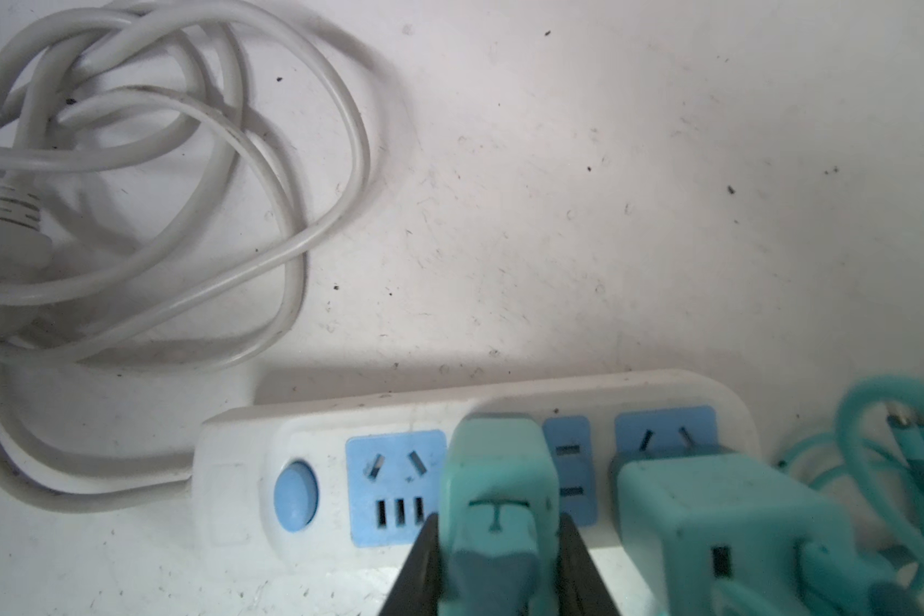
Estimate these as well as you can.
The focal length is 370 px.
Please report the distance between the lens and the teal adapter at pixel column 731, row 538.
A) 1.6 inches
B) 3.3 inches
B) 3.3 inches
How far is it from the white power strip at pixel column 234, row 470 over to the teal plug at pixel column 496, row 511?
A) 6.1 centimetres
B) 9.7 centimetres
B) 9.7 centimetres
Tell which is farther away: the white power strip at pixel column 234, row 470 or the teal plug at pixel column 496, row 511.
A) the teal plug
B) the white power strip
B) the white power strip
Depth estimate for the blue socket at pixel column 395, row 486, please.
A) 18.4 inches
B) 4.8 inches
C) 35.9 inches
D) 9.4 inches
B) 4.8 inches
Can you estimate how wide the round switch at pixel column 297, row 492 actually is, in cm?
1.4 centimetres
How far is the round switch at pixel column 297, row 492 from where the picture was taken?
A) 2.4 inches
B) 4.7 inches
B) 4.7 inches
